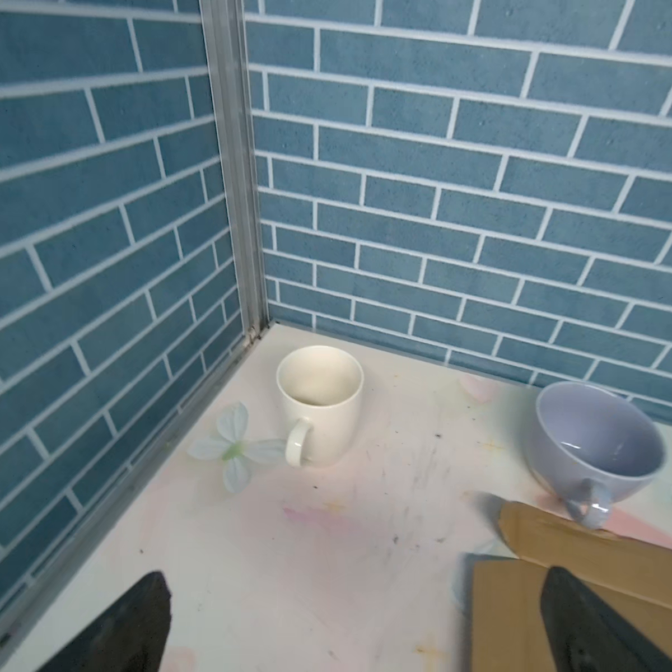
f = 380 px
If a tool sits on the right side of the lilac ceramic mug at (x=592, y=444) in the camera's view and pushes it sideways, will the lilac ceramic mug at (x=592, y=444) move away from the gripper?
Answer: No
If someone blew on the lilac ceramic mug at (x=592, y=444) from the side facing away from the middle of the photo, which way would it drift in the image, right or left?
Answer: Left
